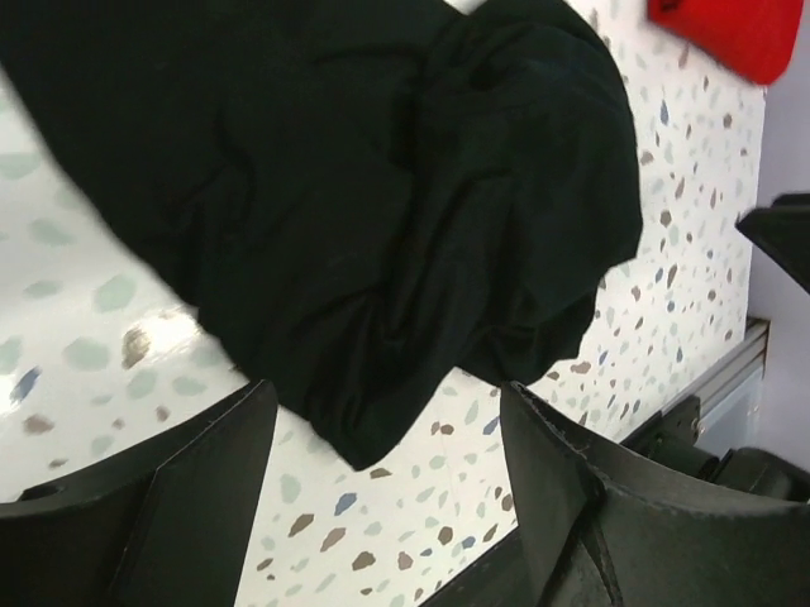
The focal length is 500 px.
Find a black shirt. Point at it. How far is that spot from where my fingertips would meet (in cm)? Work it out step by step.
Where the fingertips would meet: at (385, 389), depth ≈ 14.8 cm
Black shirt: at (380, 190), depth ≈ 27.5 cm
Ahead = object depth - fingertip depth = 27.5 - 14.8 = 12.7 cm
Right of the fingertips ≈ -1.0 cm
Down from the fingertips ≈ -9.0 cm
Total distance = sqrt(ahead^2 + right^2 + down^2) = sqrt(12.7^2 + (-1.0)^2 + (-9.0)^2) = 15.6 cm
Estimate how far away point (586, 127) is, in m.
0.268
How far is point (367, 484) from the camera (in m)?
0.342
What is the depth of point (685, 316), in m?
0.556
